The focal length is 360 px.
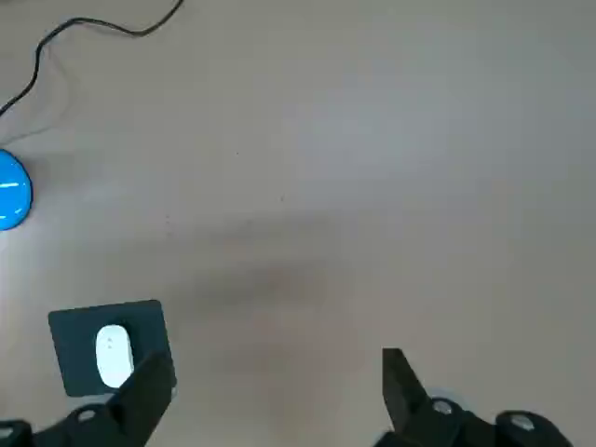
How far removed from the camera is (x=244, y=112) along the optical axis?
556 millimetres

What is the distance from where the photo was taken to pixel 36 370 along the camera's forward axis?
0.648m

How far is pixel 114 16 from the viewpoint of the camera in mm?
550

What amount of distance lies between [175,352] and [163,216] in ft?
0.783

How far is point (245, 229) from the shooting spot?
1.912 ft

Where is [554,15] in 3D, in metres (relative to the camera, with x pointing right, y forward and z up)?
(0.361, 0.507, 0.297)

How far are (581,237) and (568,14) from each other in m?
0.323

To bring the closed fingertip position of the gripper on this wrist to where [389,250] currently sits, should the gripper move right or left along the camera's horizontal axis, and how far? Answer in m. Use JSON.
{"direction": "right", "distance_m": 0.152}

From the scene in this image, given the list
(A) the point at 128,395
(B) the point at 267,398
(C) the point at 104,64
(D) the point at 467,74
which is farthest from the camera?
(B) the point at 267,398

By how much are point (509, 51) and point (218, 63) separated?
430 mm

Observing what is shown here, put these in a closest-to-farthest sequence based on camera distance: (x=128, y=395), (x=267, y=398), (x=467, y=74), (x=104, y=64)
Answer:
(x=128, y=395) → (x=467, y=74) → (x=104, y=64) → (x=267, y=398)

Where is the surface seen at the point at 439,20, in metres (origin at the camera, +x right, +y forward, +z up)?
(0.203, 0.518, 0.296)

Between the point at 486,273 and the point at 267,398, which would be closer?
the point at 486,273

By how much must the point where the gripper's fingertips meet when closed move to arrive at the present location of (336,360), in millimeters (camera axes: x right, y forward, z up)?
(71, 448, -173)

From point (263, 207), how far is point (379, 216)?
18.4cm

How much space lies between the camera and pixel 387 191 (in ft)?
1.830

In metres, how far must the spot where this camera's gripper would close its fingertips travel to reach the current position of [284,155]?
0.437

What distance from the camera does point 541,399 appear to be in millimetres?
589

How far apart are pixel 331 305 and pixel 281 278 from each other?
0.092m

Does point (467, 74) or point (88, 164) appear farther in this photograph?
point (88, 164)

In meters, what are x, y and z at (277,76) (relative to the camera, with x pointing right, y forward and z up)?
(-0.032, 0.545, 0.225)

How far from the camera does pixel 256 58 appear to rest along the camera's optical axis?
1.782ft

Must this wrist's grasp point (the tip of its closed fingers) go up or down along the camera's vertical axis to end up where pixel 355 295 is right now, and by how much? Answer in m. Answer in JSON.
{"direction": "down", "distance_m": 0.060}

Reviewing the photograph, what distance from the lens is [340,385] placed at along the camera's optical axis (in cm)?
60.9

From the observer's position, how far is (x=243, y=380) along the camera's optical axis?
0.622 m

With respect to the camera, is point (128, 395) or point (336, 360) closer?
point (128, 395)

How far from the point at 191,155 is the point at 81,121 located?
0.189 metres
